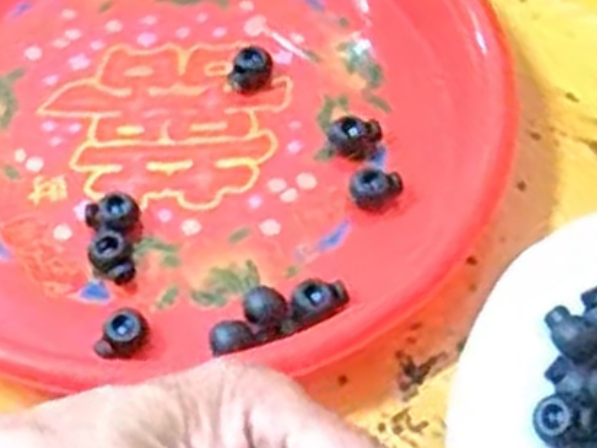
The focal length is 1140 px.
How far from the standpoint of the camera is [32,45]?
18.25 inches

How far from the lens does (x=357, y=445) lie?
263mm

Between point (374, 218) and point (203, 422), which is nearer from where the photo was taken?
point (203, 422)

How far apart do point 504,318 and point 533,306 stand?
1.1 centimetres

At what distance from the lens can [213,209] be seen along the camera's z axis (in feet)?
1.386

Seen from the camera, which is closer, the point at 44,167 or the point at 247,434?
the point at 247,434

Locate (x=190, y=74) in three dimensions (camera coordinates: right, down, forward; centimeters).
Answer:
(-4.4, -6.0, 45.6)

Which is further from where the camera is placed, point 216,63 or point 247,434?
point 216,63

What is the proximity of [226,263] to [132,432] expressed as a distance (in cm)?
15.6

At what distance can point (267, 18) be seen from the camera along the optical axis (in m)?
0.478

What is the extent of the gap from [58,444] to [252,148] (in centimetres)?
19.9

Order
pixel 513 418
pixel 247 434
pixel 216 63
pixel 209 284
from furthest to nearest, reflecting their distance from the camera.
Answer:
pixel 216 63 > pixel 209 284 > pixel 513 418 > pixel 247 434

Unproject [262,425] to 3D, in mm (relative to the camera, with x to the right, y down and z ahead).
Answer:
(-8, 46, 266)

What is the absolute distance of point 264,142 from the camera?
43.8cm

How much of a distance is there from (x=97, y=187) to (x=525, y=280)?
0.161 meters

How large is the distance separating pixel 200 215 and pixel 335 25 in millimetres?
111

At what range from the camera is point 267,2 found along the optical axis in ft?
1.582

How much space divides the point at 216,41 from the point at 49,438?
0.244 meters

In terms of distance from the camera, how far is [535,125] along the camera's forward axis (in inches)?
17.81

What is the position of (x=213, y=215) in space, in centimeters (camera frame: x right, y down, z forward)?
(-3.2, -0.3, 42.1)

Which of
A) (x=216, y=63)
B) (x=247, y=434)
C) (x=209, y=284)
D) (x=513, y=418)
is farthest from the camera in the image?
(x=216, y=63)

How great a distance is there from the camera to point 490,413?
364 millimetres

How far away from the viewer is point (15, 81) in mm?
454
